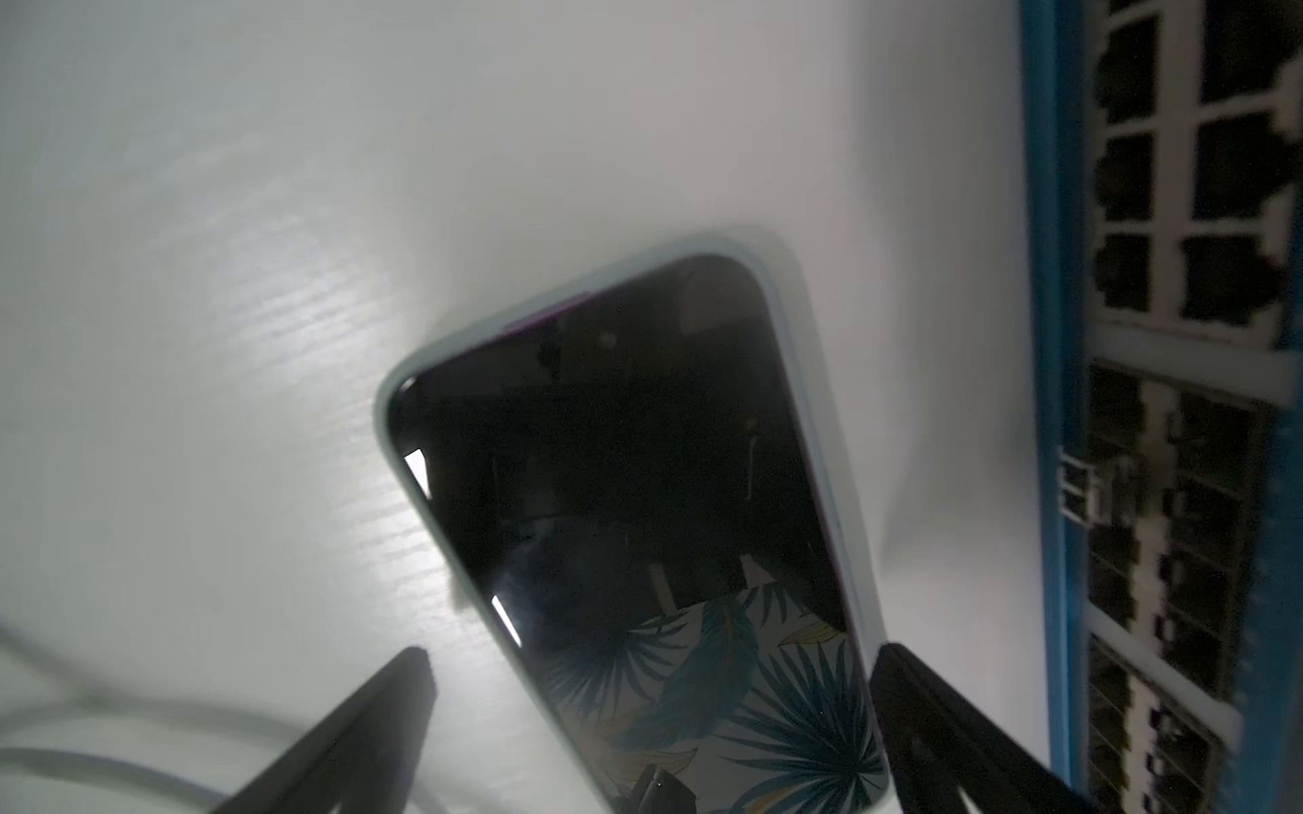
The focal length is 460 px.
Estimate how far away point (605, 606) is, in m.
0.10
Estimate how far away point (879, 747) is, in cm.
12.2
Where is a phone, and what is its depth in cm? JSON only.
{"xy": [599, 439], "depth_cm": 9.1}
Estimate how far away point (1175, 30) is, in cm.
6.0
